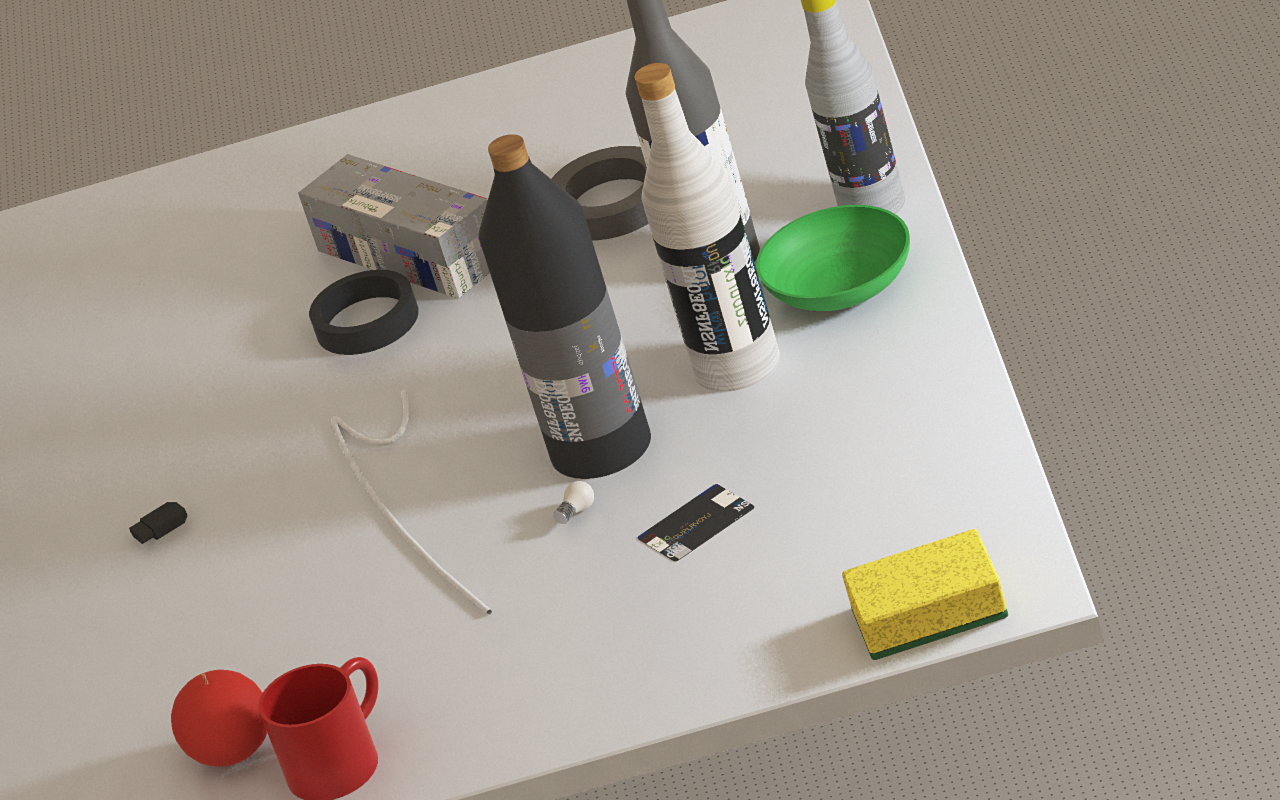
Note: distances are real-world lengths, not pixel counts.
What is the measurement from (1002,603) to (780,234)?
1.859ft

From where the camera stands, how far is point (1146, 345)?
5.32 metres

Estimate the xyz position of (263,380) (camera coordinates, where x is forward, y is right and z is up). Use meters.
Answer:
(4.088, -0.335, 0.017)

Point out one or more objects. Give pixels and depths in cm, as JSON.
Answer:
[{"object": "sponge", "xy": [925, 594], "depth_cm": 354.9}]

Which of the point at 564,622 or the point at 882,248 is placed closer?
the point at 564,622

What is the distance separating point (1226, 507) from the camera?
198.41 inches

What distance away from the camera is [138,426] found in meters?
4.08

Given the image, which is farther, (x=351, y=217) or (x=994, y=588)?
(x=351, y=217)

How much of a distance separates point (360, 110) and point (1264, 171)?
1.51 m

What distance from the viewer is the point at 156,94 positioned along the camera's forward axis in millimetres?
6350

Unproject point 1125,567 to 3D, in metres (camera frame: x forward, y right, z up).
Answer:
(4.999, 0.529, -0.182)

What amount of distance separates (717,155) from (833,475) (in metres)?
0.35

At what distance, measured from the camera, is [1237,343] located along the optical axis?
5.28m

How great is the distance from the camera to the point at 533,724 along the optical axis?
3603 mm

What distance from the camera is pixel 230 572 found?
3866 mm

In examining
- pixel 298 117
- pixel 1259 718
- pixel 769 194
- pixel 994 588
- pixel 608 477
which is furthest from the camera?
pixel 298 117

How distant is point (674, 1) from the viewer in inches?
244.34

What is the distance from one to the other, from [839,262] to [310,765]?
0.73 m
